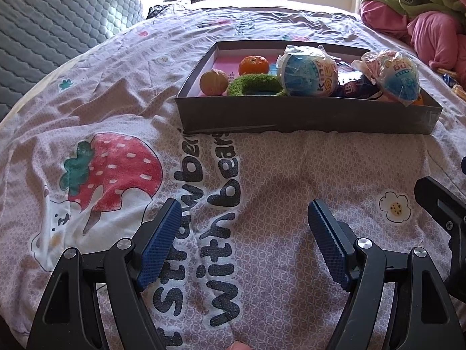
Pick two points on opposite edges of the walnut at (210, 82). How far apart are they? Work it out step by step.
True size ≈ 3.3 cm
Edge pixels: (199, 82), (229, 82)
Size in the image = 229 - 199 = 30 px
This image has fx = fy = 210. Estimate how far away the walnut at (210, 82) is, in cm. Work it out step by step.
Depth = focal length × true size / size in the image = 210 × 3.3 / 30 = 23.1 cm
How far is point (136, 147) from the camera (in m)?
0.158
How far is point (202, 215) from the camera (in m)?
0.127
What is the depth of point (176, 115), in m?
0.214
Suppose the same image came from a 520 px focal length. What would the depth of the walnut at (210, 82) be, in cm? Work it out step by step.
Depth = focal length × true size / size in the image = 520 × 3.3 / 30 = 57.2 cm
